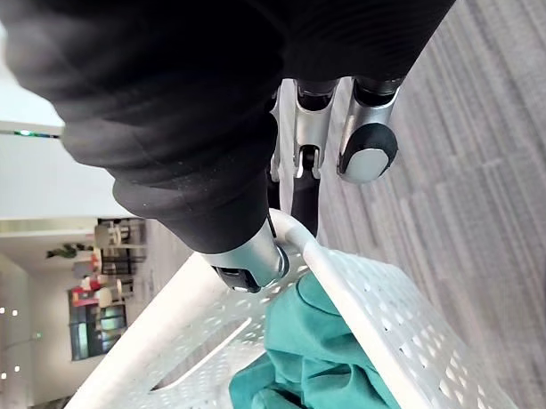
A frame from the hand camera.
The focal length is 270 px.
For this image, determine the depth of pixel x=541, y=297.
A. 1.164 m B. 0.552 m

B

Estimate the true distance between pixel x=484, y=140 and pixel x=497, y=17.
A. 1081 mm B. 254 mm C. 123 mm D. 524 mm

B

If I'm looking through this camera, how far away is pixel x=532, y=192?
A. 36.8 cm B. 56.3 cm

B

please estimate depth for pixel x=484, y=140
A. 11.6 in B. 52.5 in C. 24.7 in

C

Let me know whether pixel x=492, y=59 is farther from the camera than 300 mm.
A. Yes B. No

A

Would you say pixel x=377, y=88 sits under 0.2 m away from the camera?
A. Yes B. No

A

